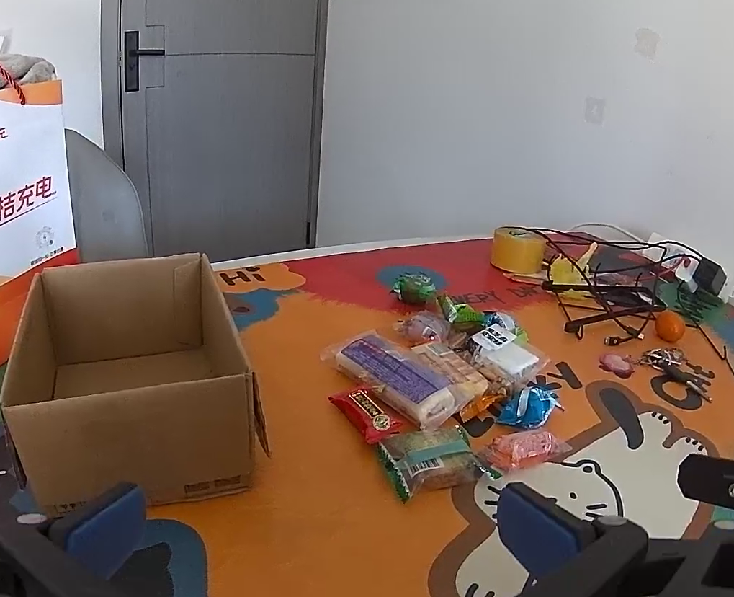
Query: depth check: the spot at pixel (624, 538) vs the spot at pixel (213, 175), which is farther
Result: spot at pixel (213, 175)
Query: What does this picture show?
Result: It shows a robot gripper's view of a brightly patterned table with packaged snacks, a cardboard box and assorted small items on it.
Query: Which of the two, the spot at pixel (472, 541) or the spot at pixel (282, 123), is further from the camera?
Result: spot at pixel (282, 123)
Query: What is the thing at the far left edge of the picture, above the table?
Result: It is a white and orange bag with red Chinese writing on it.
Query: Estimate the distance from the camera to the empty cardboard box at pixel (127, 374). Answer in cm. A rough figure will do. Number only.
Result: 44
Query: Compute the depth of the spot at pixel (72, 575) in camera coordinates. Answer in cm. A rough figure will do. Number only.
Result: 6
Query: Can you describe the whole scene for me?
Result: A table with a colourful cartoon-patterned cover holds an open cardboard box on the left and a pile of wrapped snacks near the middle. On the right are a roll of yellow tape, tangled black cables, some keys and a small orange fruit-like ball. Behind the table there is a grey door in a white wall, and parts of a robot gripper show along the bottom edge.
